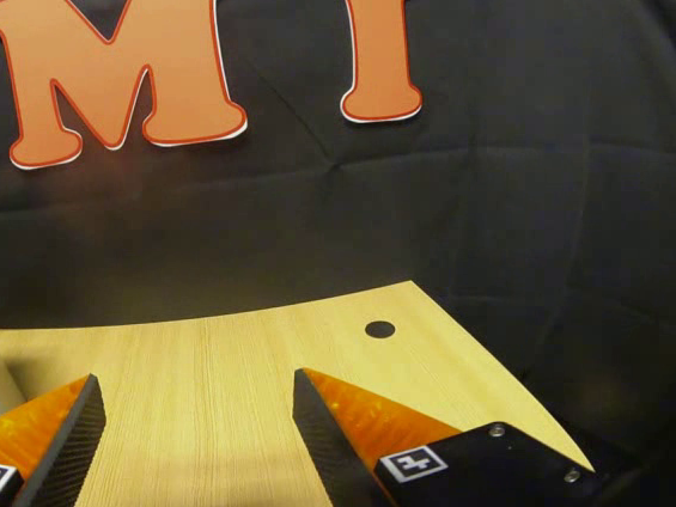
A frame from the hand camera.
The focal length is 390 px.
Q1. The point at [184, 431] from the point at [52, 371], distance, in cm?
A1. 27.5

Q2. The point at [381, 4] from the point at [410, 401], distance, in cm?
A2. 68.5

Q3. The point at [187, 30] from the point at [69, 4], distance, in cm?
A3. 18.8

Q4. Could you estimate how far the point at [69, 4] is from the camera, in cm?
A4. 33.5

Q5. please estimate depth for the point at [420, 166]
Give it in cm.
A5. 70.1

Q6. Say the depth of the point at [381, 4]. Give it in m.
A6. 0.531

